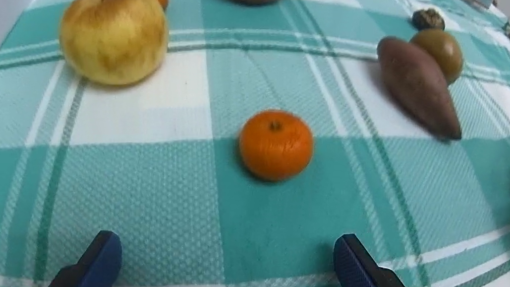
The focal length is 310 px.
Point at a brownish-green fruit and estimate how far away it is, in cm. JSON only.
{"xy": [440, 53], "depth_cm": 17.5}
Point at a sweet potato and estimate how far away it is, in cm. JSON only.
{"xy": [418, 85], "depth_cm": 16.3}
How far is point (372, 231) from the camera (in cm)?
12.8
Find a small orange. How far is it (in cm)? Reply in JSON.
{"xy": [276, 144], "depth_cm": 12.8}
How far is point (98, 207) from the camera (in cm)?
12.6
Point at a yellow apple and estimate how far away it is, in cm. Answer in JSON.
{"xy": [113, 40], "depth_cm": 14.1}
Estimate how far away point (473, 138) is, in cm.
17.4
